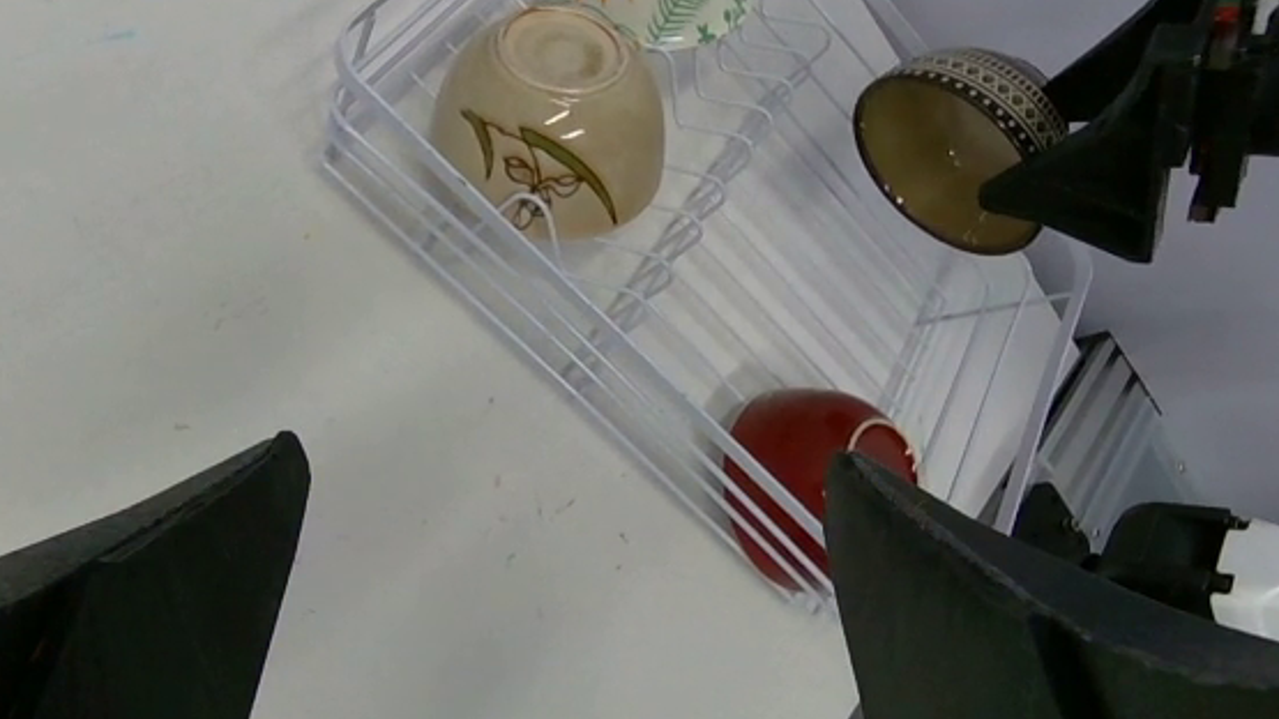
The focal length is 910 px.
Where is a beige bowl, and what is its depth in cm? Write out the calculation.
Pixel: (547, 120)
Edges: (475, 38), (643, 205)
Span in the image = √((643 − 475)² + (205 − 38)²) = 237 px
True span ≈ 10.7 cm
Depth = focal length × true span / span in the image = 910 × 10.7 / 237 = 41.1 cm
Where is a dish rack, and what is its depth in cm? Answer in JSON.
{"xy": [768, 273], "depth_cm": 58.7}
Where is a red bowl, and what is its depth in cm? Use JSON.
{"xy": [793, 432], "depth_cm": 48.1}
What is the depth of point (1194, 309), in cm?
72.7
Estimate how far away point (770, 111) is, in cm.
62.5
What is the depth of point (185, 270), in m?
0.399
